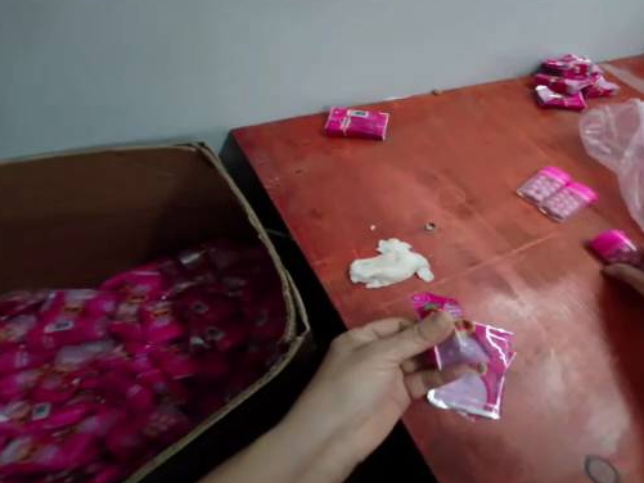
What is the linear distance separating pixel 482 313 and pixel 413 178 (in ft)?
0.664

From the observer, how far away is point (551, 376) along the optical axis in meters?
0.321

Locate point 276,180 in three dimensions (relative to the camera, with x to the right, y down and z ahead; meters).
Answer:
(-0.046, -0.086, 0.452)

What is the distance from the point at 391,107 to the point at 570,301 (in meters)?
0.379

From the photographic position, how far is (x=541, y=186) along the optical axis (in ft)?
1.332

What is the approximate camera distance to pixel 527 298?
0.355 meters

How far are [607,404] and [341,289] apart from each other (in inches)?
9.77

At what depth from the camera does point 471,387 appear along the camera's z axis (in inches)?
12.58

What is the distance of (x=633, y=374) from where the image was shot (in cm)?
31.5

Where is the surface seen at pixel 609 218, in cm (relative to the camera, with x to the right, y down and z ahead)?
(31.6, -2.5, 38.7)

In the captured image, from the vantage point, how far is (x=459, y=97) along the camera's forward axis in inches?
19.95

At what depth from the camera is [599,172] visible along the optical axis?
16.60 inches

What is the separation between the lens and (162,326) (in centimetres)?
63.5

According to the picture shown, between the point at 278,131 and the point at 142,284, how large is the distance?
352 mm

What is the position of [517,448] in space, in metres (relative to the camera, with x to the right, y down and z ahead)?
(0.138, 0.194, 0.301)

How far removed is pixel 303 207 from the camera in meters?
0.427
